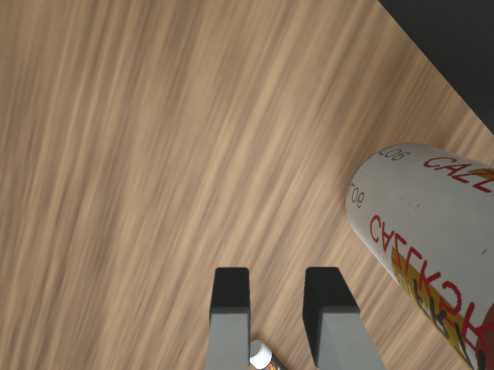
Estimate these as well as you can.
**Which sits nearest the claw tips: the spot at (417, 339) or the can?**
The can, it's closer.

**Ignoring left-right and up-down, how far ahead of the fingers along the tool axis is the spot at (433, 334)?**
Approximately 0.099 m.

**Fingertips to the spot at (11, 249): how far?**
I'd put it at 0.178 m.

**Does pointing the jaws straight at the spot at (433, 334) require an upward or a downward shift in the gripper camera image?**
Down, as the camera sees it.

